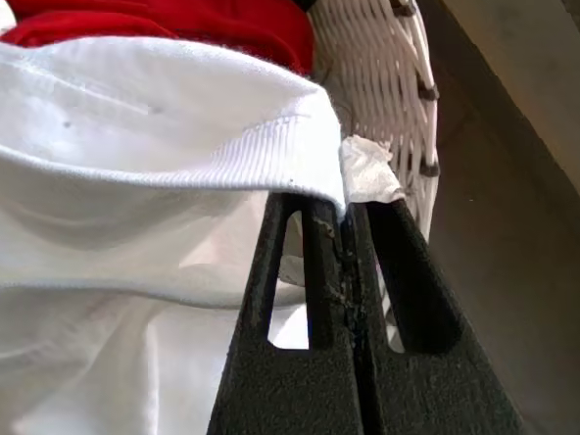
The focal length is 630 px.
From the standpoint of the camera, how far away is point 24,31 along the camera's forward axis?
213 mm

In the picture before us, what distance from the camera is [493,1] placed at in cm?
53.2

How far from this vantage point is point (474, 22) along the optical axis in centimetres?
57.4

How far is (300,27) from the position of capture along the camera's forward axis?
304mm

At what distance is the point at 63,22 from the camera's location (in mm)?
222

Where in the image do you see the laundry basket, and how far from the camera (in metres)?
[371,21], 0.301 metres
